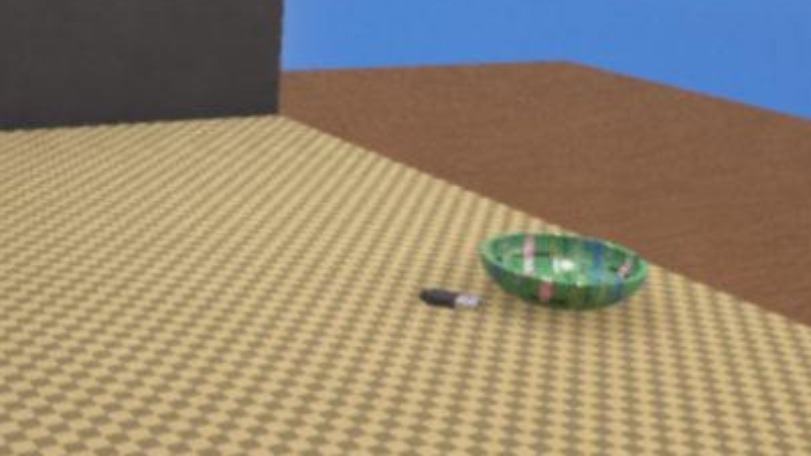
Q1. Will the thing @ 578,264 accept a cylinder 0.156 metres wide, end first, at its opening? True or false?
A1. false

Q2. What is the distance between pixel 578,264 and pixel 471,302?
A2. 0.103 metres

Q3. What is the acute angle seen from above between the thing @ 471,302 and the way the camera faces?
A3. 74°

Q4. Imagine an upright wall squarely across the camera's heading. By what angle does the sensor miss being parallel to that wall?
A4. 16°

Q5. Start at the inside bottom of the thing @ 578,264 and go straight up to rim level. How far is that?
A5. 0.019 metres

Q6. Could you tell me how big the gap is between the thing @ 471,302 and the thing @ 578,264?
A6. 0.014 metres

